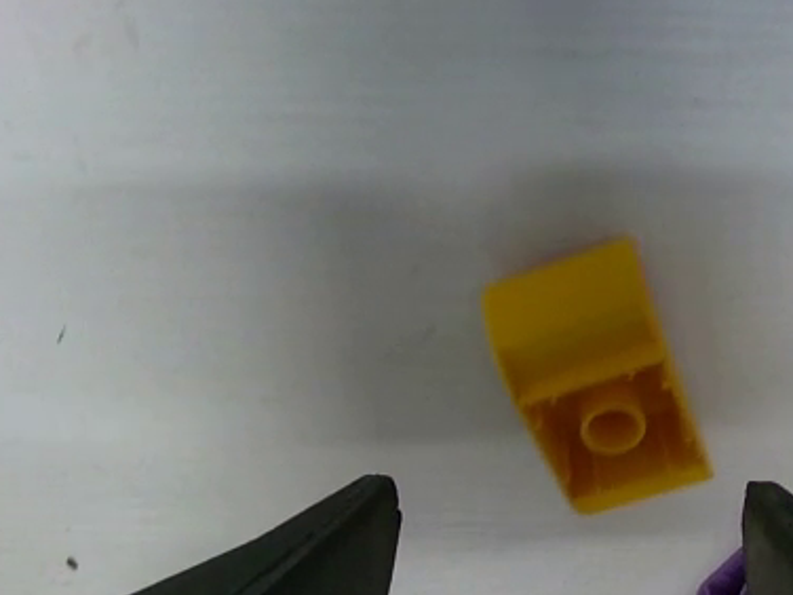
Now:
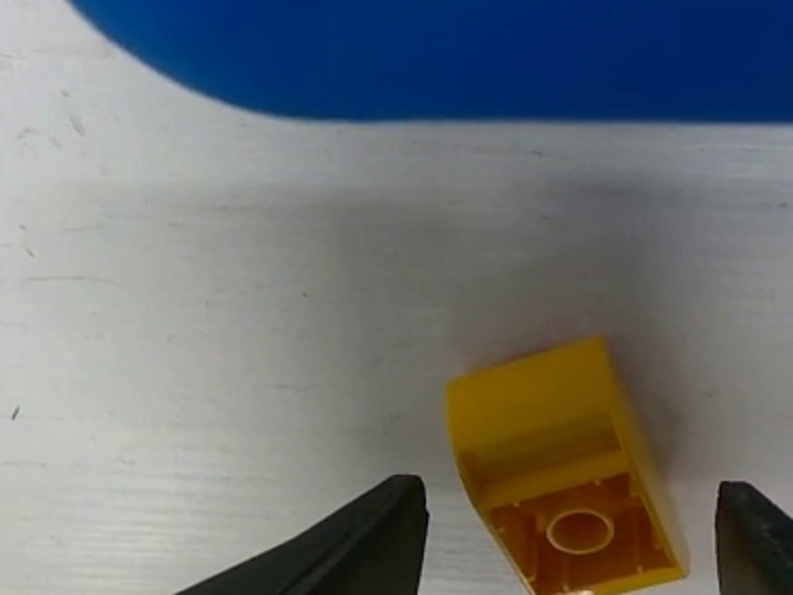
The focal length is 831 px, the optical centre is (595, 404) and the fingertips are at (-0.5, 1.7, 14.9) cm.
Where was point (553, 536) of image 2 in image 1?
[586, 435]
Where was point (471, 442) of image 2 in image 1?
[509, 341]
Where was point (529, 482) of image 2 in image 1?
[566, 377]
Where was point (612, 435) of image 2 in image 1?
[645, 328]
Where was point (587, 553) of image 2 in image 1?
[619, 452]
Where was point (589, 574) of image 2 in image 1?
[620, 474]
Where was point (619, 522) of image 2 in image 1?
[650, 417]
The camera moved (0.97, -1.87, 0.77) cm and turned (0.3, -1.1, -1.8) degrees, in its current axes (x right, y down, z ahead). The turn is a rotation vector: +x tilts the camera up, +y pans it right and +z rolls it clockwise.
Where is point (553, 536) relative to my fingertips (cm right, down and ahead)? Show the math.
Match in image 1: (586, 435)
Lens distortion: small
Without the rotation = (586, 435) rotated by (-0.3, 1.1, 1.8) degrees = (601, 439)
Parallax in y = 439 − 536 = -97 px
Pixels from centre = 439 − 404 = 35 px
Depth = (focal length × move down − pixels from centre × move ahead) ÷ parallax = (831 × (-1.87) − 35 × 0.77) ÷ (-97) = (-1553.97 − 26.95) ÷ (-97) = -1580.92 ÷ (-97) = 16.3 cm
Right of the camera = (x − centre x) × depth ÷ focal length = (553 − 595) × 16.3 ÷ 831 = -0.8 cm
Down from the camera = (y − centre y) × depth ÷ focal length = (536 − 404) × 16.3 ÷ 831 = 2.6 cm
From the fingertips = (right, down, depth) − fingertips = (-0.8, 2.6, 16.3) − (-0.5, 1.7, 14.9) = (-0.3, 0.9, 1.4) cm
Would closing now pinch that exact spot? maybe
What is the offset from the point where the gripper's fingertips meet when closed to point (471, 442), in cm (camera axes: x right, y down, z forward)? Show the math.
Match in image 1: (509, 341)
Lens distortion: small
Without the rotation = (509, 341) rotated by (-0.3, 1.1, 1.8) degrees = (527, 343)
Parallax in y = 343 − 442 = -99 px
Pixels from centre = 343 − 404 = -61 px
Depth = (focal length × move down − pixels from centre × move ahead) ÷ parallax = (831 × (-1.87) − (-61) × 0.77) ÷ (-99) = (-1553.97 − (-46.97)) ÷ (-99) = -1507 ÷ (-99) = 15.2 cm
Right of the camera = (x − centre x) × depth ÷ focal length = (471 − 595) × 15.2 ÷ 831 = -2.3 cm
Down from the camera = (y − centre y) × depth ÷ focal length = (442 − 404) × 15.2 ÷ 831 = 0.7 cm
From the fingertips = (right, down, depth) − fingertips = (-2.3, 0.7, 15.2) − (-0.5, 1.7, 14.9) = (-1.8, -1.0, 0.3) cm
Would closing now pinch that exact spot? maybe
